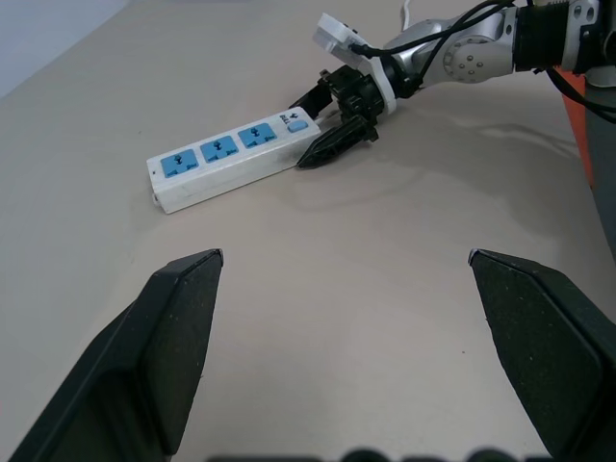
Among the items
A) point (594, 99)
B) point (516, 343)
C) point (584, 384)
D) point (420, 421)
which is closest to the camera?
point (584, 384)

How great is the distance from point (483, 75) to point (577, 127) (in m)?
0.118

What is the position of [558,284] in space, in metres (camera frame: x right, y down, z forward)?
(0.049, 0.010, 0.073)

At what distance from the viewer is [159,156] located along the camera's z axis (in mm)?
396

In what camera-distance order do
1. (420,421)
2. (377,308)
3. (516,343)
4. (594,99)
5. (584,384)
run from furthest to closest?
(594,99), (377,308), (420,421), (516,343), (584,384)

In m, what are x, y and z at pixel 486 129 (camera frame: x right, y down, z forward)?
(0.188, -0.109, 0.398)

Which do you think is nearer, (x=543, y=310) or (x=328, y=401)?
(x=543, y=310)

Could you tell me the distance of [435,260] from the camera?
30.2cm

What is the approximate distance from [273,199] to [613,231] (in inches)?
11.09

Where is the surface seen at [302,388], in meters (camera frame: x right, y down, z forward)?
(-0.003, 0.103, 0.250)

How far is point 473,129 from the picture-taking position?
0.400 meters

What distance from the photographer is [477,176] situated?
14.00 inches

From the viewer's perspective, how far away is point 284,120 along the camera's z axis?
0.405m

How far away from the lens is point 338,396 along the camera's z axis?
245 millimetres

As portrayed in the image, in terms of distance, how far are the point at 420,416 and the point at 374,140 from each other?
0.263 m

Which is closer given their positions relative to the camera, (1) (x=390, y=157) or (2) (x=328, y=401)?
(2) (x=328, y=401)

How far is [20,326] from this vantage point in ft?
1.011

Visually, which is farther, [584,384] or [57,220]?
[57,220]

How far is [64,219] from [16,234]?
0.049 metres

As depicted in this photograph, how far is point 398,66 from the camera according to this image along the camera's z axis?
372 millimetres

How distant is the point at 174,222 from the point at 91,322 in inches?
4.45

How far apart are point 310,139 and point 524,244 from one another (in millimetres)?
217

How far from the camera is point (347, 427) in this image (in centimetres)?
23.2
